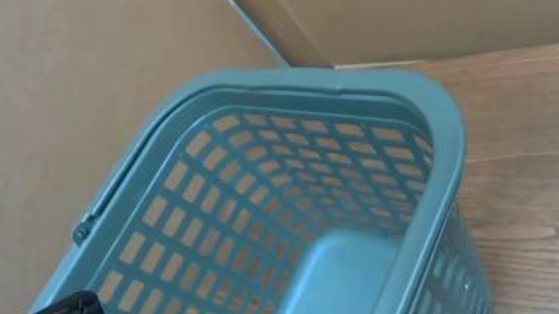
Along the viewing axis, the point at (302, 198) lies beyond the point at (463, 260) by 20.5 centimetres.
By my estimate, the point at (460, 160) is 23.5 centimetres from the camera.
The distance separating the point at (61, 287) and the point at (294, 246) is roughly 24.7 centimetres.
